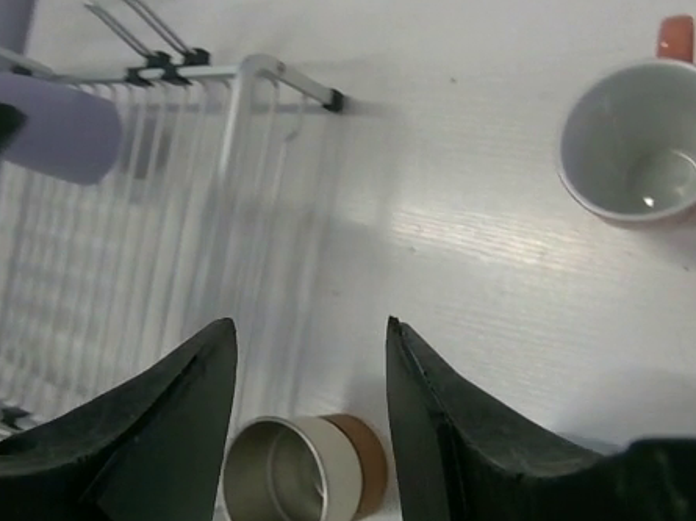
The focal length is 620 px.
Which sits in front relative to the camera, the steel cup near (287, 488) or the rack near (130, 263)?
steel cup
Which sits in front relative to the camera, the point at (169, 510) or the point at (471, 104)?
point at (169, 510)
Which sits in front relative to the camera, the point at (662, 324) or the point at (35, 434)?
point at (35, 434)
